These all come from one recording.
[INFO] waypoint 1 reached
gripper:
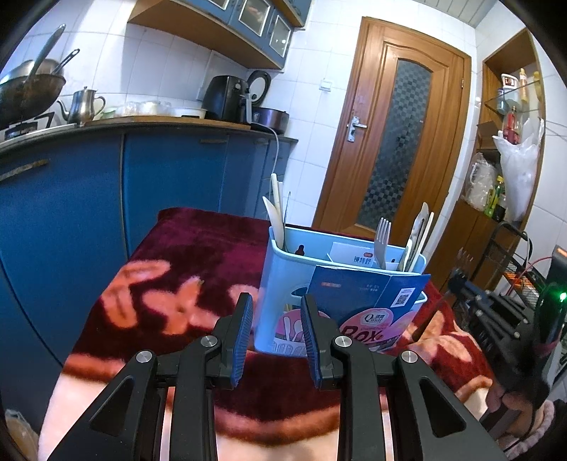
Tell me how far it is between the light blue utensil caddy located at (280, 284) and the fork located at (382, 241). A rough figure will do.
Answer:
12 centimeters
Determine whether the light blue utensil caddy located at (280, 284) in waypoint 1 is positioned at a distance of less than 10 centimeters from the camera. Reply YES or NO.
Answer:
NO
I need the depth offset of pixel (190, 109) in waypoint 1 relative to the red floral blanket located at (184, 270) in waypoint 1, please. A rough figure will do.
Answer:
52 centimeters
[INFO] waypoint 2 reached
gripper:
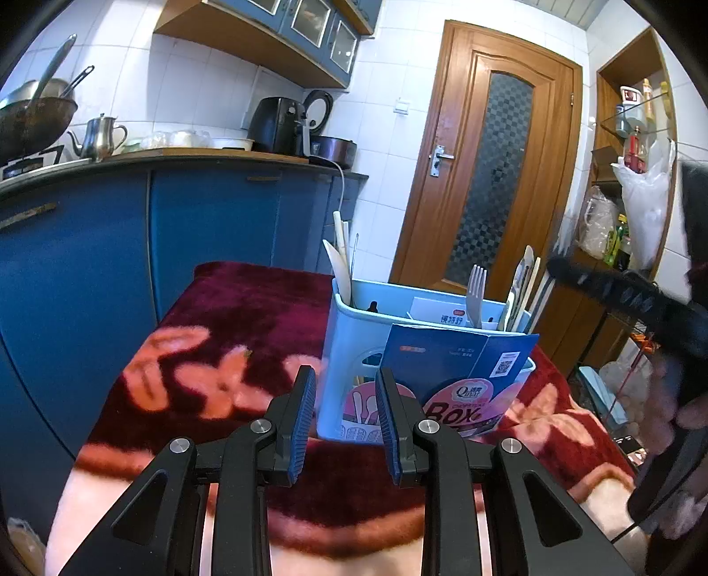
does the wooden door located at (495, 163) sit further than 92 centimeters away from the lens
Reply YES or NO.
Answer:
YES
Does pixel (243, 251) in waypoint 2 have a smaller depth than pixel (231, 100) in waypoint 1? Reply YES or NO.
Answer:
YES
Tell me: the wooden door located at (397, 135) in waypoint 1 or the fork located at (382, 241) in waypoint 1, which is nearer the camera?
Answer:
the fork
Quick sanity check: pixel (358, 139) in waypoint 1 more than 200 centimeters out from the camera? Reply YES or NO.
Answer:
NO
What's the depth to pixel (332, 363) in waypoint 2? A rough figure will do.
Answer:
17 centimeters
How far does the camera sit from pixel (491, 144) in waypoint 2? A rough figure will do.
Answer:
117 centimeters
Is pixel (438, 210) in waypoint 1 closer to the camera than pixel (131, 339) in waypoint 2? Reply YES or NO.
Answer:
NO
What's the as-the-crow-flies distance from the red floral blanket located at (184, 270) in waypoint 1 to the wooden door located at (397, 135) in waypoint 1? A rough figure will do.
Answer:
146 centimeters
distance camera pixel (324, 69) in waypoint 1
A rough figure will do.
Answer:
115 centimeters
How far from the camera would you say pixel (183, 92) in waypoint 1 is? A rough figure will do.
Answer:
94 centimeters
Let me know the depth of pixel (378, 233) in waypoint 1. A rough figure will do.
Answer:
21 centimeters
